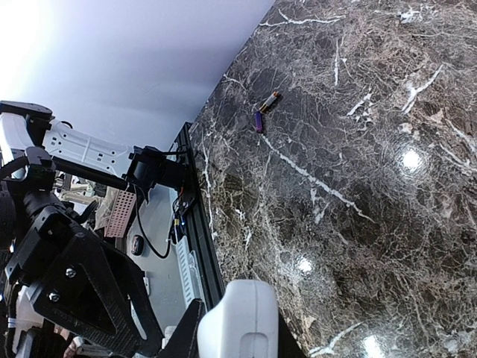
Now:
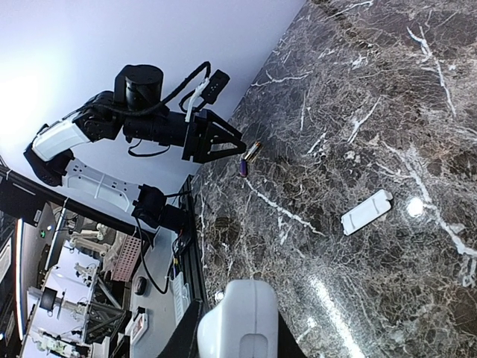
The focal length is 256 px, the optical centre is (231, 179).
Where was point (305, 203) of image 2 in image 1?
[347, 178]
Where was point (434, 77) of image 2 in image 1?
out of view
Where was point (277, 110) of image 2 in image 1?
[299, 56]
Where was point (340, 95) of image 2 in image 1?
[388, 51]
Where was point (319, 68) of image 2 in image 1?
[354, 13]
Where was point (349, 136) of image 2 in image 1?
[403, 103]
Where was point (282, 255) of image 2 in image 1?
[317, 236]
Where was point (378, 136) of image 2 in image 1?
[442, 113]
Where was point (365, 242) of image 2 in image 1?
[425, 239]
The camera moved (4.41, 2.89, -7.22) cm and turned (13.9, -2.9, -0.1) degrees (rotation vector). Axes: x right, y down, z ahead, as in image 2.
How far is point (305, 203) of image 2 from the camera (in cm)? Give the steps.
Match in image 1: (347, 178)
Lens distortion: too large to triangulate
Depth by eye ≈ 31.6 cm
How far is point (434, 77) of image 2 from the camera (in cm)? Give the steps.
Match in image 1: out of view, so can't triangulate
Depth by eye ≈ 19.8 cm
